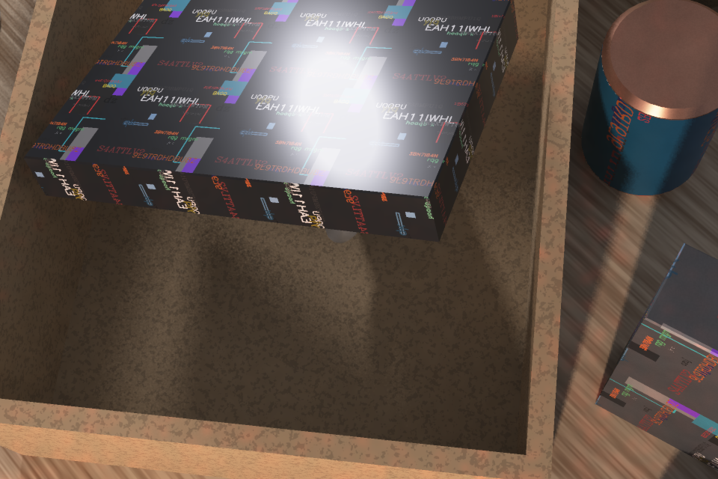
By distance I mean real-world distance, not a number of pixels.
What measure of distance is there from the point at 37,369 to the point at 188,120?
183 millimetres

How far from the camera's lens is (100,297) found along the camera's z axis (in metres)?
0.650

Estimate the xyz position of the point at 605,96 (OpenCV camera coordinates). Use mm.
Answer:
(134, -78, 569)

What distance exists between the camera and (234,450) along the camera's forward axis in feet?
1.629

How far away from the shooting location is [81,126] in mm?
546

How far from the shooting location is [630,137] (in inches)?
22.75

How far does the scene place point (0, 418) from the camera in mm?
506

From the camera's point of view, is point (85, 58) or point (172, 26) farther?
point (85, 58)

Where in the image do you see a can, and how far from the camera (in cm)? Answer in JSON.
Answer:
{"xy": [654, 97], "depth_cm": 54.6}

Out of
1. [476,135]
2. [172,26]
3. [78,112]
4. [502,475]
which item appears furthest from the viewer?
[172,26]

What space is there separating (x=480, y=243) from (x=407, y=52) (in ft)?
0.505

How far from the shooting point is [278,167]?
49.1 centimetres

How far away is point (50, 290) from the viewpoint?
61.4 cm

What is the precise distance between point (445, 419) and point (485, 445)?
27 mm

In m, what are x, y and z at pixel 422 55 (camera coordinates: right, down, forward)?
(0.032, -0.093, 0.527)

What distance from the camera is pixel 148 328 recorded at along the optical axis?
2.099 feet

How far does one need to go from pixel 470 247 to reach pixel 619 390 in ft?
0.442

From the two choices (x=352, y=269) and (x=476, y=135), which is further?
(x=352, y=269)
